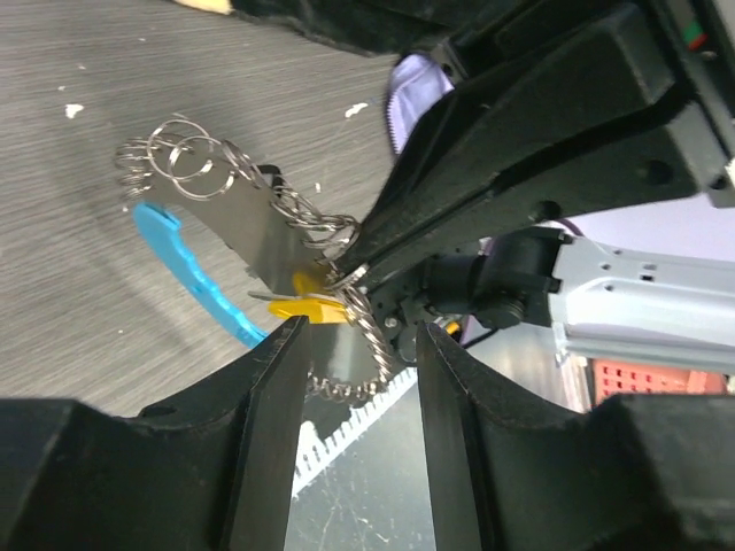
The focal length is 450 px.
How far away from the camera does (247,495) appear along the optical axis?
74mm

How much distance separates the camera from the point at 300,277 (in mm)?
188

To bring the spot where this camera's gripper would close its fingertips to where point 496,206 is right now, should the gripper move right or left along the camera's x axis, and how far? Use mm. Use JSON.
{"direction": "right", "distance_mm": 44}

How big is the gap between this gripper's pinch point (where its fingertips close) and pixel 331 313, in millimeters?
39

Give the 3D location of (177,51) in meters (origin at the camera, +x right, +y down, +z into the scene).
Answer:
(-0.131, -0.156, 0.308)

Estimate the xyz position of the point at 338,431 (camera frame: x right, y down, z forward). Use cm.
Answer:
(-2.6, 13.9, 40.6)

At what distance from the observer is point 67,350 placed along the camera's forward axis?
263 millimetres

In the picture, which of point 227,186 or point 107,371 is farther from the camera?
point 107,371

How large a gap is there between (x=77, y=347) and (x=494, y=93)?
26.6 centimetres

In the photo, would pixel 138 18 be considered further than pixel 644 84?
Yes

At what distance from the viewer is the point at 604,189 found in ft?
0.42

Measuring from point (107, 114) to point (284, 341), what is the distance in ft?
0.80

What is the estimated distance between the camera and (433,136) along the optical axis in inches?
6.90

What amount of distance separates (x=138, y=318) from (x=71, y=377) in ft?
0.16

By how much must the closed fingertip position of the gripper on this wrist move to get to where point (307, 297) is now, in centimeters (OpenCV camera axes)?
(-2.3, -0.8, 3.7)

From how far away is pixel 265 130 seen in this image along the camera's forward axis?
1.171 feet

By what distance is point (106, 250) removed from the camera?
0.910 ft

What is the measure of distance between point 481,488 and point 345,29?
16.58 inches

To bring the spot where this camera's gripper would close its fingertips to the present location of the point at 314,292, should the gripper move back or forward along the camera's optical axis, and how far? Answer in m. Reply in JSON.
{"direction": "forward", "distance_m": 0.036}

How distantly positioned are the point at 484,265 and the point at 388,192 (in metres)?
0.25

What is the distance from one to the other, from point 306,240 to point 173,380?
0.609 ft

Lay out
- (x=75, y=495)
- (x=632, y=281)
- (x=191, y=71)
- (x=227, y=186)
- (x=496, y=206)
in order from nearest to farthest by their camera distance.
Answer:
(x=75, y=495)
(x=496, y=206)
(x=227, y=186)
(x=191, y=71)
(x=632, y=281)

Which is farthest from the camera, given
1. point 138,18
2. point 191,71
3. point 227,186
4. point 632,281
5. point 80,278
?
point 632,281

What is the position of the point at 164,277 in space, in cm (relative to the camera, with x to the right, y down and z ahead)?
(-13.7, 0.0, 30.2)

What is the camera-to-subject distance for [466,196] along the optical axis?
149 millimetres

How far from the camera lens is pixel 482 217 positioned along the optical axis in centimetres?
15.0

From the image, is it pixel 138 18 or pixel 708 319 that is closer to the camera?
pixel 138 18
